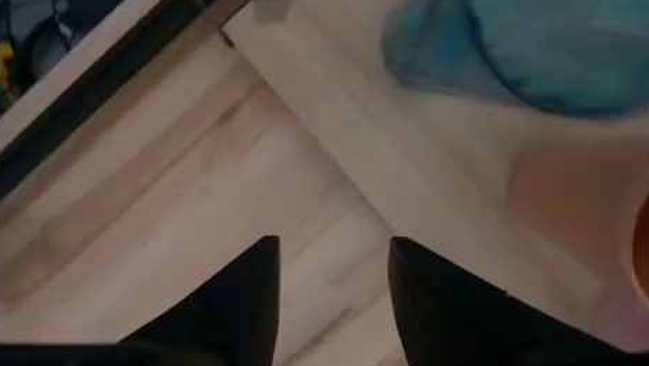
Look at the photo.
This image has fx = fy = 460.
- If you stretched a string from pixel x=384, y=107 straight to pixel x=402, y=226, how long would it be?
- Looks like 8.1 centimetres.
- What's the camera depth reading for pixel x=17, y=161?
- Depth: 30.5 centimetres.
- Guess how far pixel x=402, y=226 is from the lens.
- Its depth is about 31.2 centimetres.
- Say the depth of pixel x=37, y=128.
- The depth is 30.3 centimetres.
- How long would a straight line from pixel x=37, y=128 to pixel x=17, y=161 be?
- They're about 2.8 centimetres apart.
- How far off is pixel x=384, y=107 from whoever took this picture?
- Pixel x=384, y=107 sits about 29.8 centimetres away.
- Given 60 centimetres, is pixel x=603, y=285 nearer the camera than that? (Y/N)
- Y
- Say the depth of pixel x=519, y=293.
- About 33.0 centimetres from the camera.
